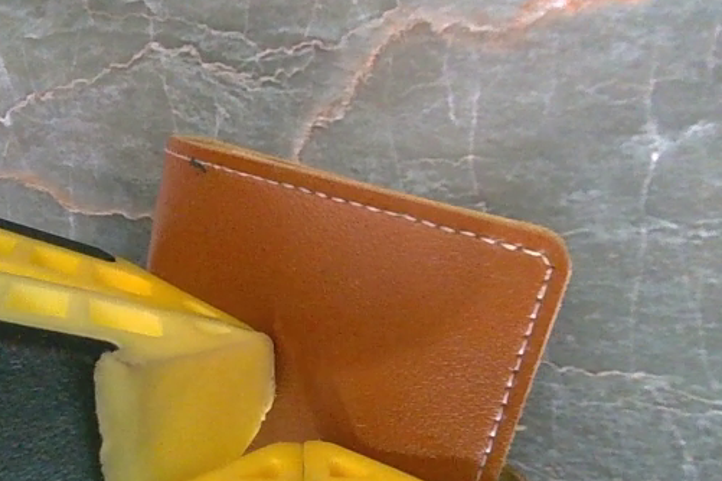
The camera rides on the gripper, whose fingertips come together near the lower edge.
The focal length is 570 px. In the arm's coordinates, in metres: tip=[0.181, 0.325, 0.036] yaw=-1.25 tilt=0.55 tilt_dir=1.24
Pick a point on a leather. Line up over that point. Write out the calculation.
Leather: at (405, 307)
Spot straight below the gripper: (357, 421)
Gap right in the picture ~ 0.014 m
Gap up in the picture ~ 0.028 m
Picture right, in the arm's axes = (cos(yaw), sin(yaw)) = (cos(-1.25), sin(-1.25)) = (0.315, -0.949)
Picture up, in the arm's axes = (-sin(yaw), cos(yaw)) = (0.949, 0.315)
Move = gap right * picture right + gap up * picture up = 0.014 * (0.315, -0.949) + 0.028 * (0.949, 0.315) = (0.031, -0.004) m
Target = tip + move = (0.181, 0.325) + (0.031, -0.004) = (0.212, 0.321) m
Distance to move = sqrt(0.031**2 + (-0.004)**2) = 0.031 m
Lined up to begin with (within 0.02 m)? 0.031 >= 0.02, so no
